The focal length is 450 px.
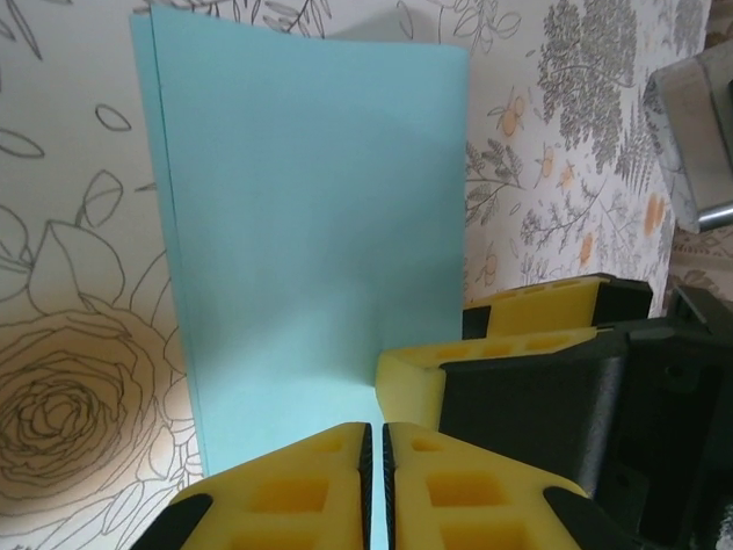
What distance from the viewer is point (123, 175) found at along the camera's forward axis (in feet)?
0.28

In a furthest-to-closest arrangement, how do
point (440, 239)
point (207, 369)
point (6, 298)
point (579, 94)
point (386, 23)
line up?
point (579, 94) > point (440, 239) > point (386, 23) > point (207, 369) > point (6, 298)

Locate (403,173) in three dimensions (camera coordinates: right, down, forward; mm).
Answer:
(11, -31, 140)

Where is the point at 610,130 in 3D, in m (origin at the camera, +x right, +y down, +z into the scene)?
(0.157, -0.093, 0.288)

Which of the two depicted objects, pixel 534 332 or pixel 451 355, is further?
pixel 534 332

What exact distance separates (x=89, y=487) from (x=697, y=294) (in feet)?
0.52

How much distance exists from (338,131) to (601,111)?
219 mm

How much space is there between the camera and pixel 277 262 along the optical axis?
0.371ft

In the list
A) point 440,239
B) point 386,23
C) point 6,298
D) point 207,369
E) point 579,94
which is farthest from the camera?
point 579,94

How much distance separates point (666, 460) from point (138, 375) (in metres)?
0.11

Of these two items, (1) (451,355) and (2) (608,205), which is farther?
(2) (608,205)

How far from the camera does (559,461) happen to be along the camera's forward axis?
9.4 centimetres

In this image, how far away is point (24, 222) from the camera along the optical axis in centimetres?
7.4

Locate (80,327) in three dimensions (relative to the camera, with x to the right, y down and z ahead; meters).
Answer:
(-0.053, 0.010, 0.083)

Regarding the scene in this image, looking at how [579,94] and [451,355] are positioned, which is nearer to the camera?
[451,355]

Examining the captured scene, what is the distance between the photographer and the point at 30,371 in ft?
0.26

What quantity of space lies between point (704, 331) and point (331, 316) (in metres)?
0.09

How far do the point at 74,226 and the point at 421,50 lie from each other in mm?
108

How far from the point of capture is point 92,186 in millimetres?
81

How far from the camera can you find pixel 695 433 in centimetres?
8.7

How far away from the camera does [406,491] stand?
6.4 centimetres

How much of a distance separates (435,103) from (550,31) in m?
0.10

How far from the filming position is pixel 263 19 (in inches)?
3.92
